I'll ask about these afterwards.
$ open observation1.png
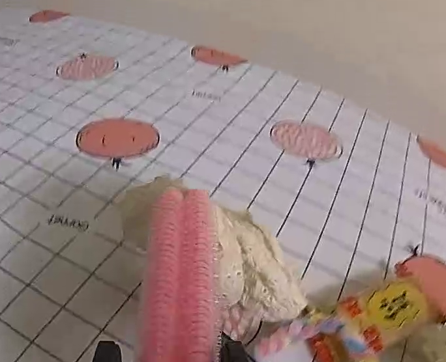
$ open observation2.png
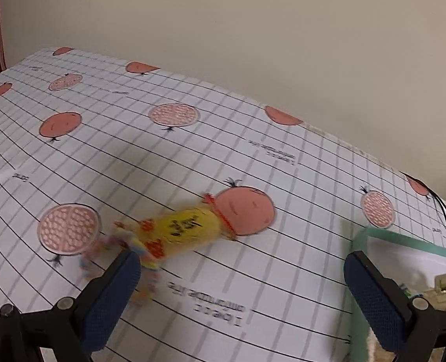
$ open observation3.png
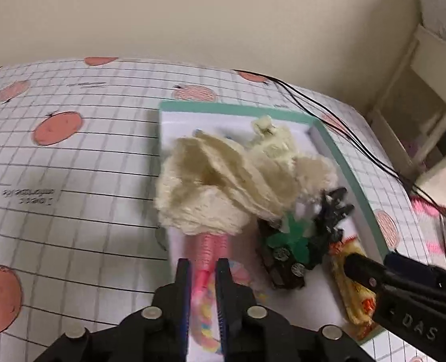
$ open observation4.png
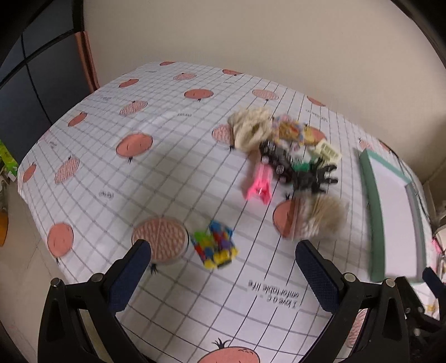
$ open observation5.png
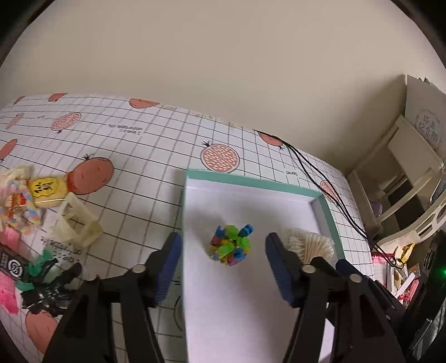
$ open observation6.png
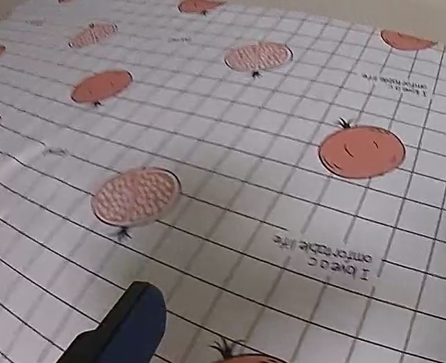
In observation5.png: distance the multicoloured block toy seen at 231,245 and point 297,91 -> approximately 36.8 centimetres
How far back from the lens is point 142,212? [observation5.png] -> approximately 17.8 centimetres
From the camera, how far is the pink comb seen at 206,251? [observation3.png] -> approximately 17.7 centimetres
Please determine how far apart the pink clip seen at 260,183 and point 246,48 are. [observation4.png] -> approximately 51.8 centimetres
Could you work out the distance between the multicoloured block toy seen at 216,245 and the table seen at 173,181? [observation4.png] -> approximately 10.5 centimetres
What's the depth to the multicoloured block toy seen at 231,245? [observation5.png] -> approximately 14.3 centimetres
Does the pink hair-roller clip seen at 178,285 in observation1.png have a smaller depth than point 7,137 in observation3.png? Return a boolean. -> true
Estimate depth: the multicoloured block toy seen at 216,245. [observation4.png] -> approximately 18.1 centimetres
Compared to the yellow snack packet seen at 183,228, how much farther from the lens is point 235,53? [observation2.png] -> approximately 19.6 centimetres
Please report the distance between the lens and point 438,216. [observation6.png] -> approximately 27.4 centimetres
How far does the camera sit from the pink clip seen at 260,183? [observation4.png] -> approximately 21.9 centimetres
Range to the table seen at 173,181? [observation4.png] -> approximately 22.7 centimetres
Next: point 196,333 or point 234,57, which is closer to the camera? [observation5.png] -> point 196,333
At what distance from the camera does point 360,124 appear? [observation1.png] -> approximately 43.1 centimetres
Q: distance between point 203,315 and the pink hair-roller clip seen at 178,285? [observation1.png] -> approximately 1.4 centimetres
